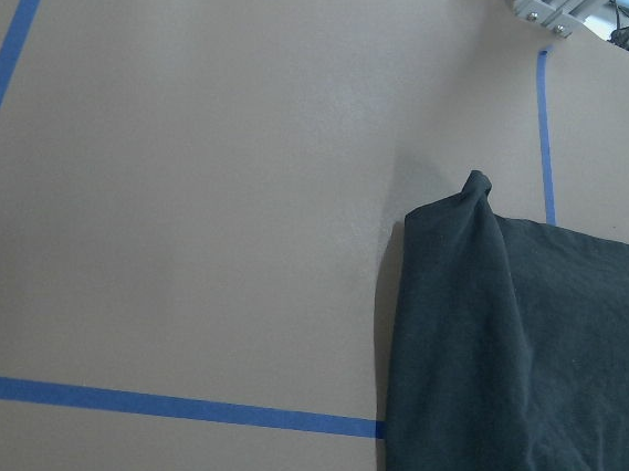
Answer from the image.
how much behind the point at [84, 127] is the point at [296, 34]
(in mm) 81 millimeters
